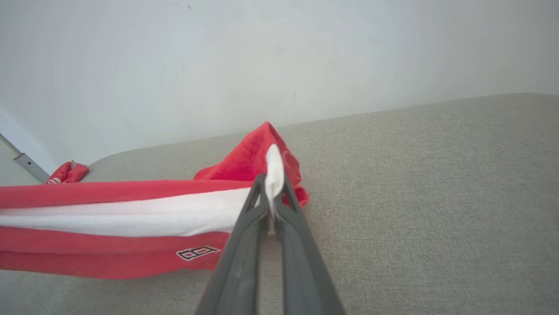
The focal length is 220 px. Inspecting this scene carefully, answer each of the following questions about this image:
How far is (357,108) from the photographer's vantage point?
501 millimetres

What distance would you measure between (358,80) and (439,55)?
152mm

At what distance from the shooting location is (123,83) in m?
0.585

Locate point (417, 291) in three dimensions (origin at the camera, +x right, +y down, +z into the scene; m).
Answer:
(0.098, 0.083, 0.149)

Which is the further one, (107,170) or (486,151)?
(107,170)

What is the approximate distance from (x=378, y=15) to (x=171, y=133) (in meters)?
0.613

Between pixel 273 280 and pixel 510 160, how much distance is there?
0.860 feet

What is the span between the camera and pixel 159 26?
0.469 m

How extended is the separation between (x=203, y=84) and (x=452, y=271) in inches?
23.09

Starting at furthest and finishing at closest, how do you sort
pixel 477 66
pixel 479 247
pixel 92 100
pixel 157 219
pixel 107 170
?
pixel 92 100 > pixel 107 170 > pixel 477 66 > pixel 479 247 > pixel 157 219

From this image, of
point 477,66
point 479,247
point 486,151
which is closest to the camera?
point 479,247

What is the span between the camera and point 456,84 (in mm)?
424

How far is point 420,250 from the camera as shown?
0.167m

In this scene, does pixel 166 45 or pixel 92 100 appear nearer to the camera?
pixel 166 45

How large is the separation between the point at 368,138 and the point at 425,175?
9.3cm

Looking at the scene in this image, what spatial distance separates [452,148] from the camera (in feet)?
0.781

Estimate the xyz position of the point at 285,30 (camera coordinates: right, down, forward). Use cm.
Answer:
(1.0, -29.1, 42.9)

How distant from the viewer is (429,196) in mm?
199

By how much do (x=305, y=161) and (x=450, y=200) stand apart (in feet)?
0.523

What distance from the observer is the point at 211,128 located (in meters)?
0.623

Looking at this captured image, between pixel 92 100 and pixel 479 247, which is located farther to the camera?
pixel 92 100

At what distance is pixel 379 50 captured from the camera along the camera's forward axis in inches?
16.40

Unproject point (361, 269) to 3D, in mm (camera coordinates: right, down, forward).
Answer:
(64, 76, 169)
